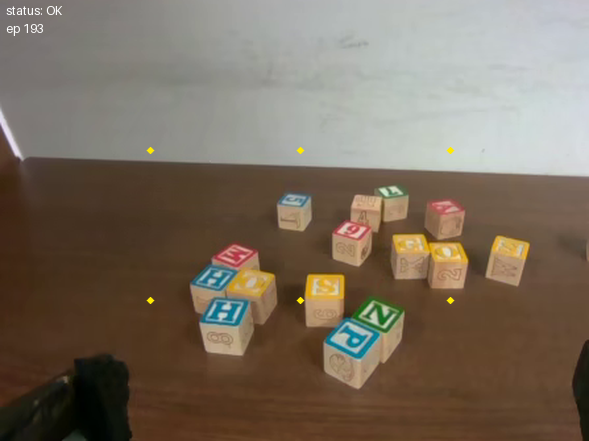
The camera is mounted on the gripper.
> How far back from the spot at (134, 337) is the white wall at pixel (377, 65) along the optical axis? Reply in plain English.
Around 198 mm, I think.
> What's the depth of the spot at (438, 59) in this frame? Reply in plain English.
Close to 529 mm.
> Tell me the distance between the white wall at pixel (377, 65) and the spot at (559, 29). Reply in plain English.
Roughly 222 mm in a straight line.
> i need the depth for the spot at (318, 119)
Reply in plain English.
Around 599 mm.
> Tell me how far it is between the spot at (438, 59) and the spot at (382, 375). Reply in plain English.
I get 409 mm.
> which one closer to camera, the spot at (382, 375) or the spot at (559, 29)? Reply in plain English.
That's the spot at (382, 375).
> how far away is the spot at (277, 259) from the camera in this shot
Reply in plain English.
It's 431 mm away.
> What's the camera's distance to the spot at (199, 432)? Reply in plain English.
271 mm or so.
